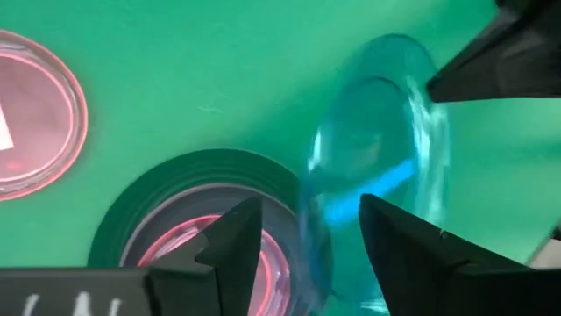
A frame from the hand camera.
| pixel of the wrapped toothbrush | Not in frame. |
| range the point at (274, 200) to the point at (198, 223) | 8 cm. |
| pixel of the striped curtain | Striped curtain not visible. |
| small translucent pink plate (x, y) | (35, 115) |
